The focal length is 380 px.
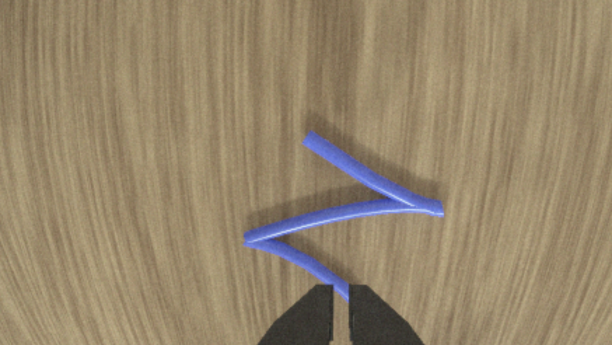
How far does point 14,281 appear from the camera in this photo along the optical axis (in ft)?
0.64

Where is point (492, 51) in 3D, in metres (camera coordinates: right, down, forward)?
(0.065, -0.043, 0.117)

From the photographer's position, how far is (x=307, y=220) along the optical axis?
14.2 cm

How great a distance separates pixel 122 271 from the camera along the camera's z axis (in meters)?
0.17

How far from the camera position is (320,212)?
14.2 centimetres

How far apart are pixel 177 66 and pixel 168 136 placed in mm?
28

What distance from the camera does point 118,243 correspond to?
0.17 meters

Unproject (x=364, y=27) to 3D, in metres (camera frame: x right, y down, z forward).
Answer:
(0.019, -0.050, 0.121)

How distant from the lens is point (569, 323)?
5.89 inches

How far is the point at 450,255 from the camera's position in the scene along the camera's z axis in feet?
0.48

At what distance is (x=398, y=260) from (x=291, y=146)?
6.3 centimetres

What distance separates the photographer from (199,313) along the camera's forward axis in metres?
0.17

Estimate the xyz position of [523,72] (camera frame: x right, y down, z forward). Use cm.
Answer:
(7.8, -3.7, 11.7)

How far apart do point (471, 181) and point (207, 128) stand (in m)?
0.10

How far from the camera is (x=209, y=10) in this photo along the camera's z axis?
4.97 inches
